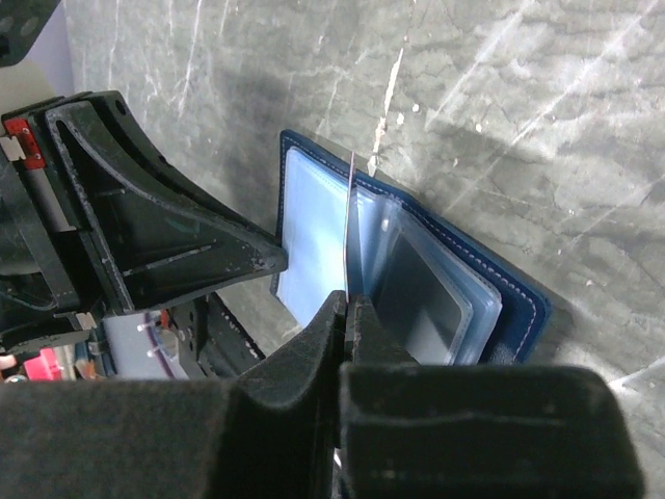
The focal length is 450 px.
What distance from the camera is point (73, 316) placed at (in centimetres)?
21.7

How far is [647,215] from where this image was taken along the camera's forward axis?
0.114 m

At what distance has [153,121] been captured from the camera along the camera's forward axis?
0.384 m

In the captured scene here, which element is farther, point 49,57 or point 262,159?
point 49,57

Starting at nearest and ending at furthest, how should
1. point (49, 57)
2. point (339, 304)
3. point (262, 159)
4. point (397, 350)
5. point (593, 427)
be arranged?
1. point (593, 427)
2. point (397, 350)
3. point (339, 304)
4. point (262, 159)
5. point (49, 57)

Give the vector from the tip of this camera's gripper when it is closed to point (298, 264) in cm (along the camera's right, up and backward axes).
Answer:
(-2.4, 1.0, -8.8)

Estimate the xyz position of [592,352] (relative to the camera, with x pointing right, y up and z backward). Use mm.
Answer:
(81, -32, -134)

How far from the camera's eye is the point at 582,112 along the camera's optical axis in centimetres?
12.1

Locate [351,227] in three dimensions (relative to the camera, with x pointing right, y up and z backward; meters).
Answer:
(0.008, 0.009, -0.186)

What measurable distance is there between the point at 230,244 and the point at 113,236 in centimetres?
5.3

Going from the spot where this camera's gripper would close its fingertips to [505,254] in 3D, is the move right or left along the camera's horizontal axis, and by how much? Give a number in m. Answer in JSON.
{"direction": "right", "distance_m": 0.053}

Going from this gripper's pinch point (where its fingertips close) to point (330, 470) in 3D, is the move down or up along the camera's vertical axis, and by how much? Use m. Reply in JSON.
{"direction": "down", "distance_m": 0.018}

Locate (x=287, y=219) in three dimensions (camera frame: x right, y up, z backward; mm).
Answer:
(-23, 16, -240)

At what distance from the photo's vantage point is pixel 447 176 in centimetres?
16.3

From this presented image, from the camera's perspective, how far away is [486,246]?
0.156m

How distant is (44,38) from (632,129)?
0.618 meters

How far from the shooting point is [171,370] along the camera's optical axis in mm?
492

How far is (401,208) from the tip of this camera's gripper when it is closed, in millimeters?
50

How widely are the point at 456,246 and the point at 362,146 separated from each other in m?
0.064

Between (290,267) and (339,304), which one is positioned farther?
(290,267)

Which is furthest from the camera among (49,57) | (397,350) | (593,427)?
(49,57)

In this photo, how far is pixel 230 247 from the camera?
0.237m

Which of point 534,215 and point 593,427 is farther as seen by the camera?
point 534,215

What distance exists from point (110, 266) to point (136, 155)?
0.055 m

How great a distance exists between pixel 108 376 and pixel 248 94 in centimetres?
66.4

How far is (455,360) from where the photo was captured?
15.9cm

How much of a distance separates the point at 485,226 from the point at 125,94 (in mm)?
386
